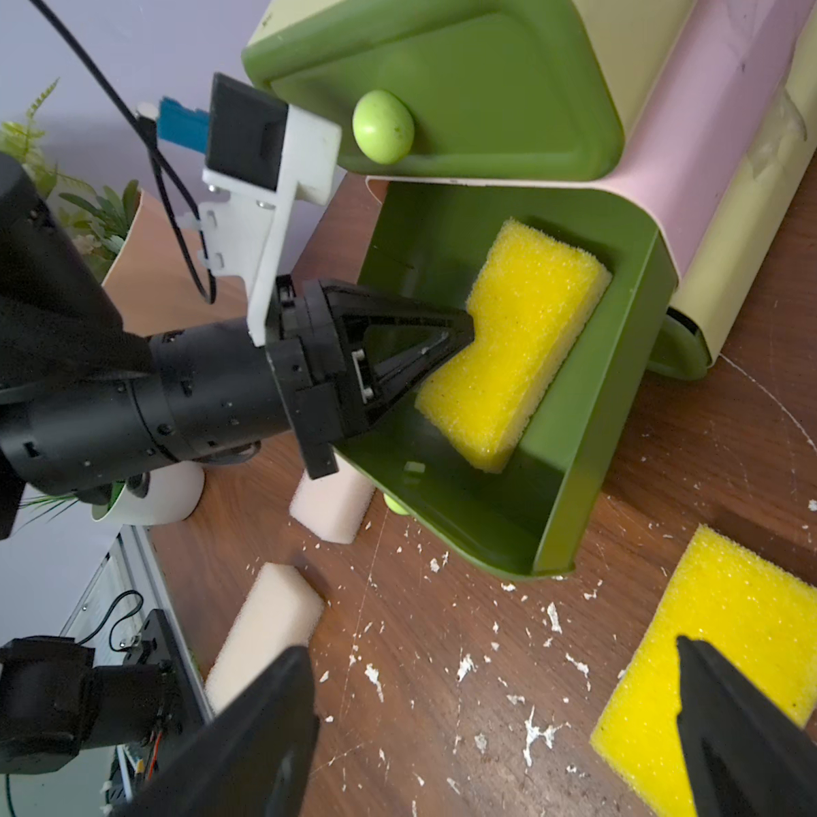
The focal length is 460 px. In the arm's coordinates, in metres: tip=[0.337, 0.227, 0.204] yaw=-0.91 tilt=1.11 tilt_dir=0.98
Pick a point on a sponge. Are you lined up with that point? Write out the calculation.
Sponge: pixel (519, 333)
Spot straight below the gripper: (679, 698)
Gap right in the picture ≈ -0.028 m
Gap up in the picture ≈ 0.158 m
Picture right, in the arm's axes = (cos(yaw), sin(yaw)) = (cos(-0.91), sin(-0.91)) = (0.614, -0.790)
Picture up, in the arm's axes = (-sin(yaw), cos(yaw)) = (0.790, 0.614)
Move = gap right × picture right + gap up × picture up = -0.028 × (0.614, -0.790) + 0.158 × (0.790, 0.614) = (0.108, 0.119) m
Target = tip + move = (0.337, 0.227) + (0.108, 0.119) = (0.445, 0.346) m
Length of the move = √(0.108² + 0.119²) = 0.161 m
Lined up (within 0.02 m)? 0.161 ≥ 0.02, so no
